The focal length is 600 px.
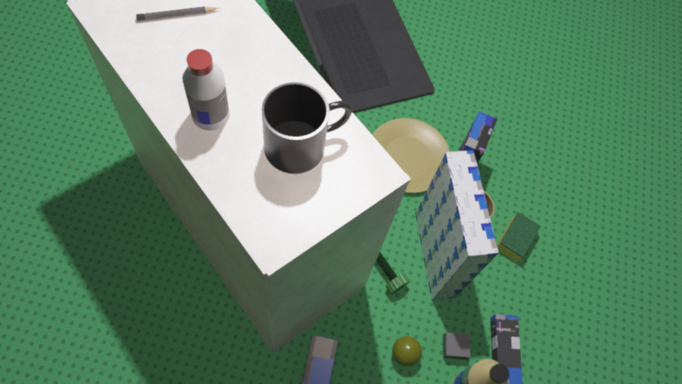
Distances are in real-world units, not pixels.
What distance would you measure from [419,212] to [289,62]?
1.754ft

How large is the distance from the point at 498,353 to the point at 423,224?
0.962 ft

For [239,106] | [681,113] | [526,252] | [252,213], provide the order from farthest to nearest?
[681,113] → [526,252] → [239,106] → [252,213]

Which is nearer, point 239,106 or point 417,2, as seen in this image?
point 239,106

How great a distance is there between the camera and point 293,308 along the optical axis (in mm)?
951

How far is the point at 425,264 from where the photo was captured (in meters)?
1.259

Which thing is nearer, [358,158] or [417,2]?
[358,158]

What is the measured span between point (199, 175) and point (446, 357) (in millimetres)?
665

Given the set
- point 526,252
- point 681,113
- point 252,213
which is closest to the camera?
point 252,213

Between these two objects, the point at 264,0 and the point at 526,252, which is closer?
the point at 526,252

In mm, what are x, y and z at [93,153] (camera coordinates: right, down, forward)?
(-542, -84, 1308)

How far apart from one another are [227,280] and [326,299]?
192 mm

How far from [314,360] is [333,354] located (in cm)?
3.8

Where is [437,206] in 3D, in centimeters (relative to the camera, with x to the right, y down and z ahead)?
(18.4, 2.8, 113.9)

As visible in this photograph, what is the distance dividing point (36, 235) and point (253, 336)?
493mm

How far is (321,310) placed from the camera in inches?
44.48

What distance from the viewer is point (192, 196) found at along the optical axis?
34.44 inches

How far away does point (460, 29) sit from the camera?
5.075 ft

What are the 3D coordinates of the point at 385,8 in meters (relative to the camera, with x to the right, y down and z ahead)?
(0.115, -0.474, 1.541)

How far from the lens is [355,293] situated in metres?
1.223

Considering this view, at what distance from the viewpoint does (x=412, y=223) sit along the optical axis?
4.268ft

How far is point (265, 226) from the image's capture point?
0.742 metres

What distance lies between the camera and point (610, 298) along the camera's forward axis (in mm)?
1266
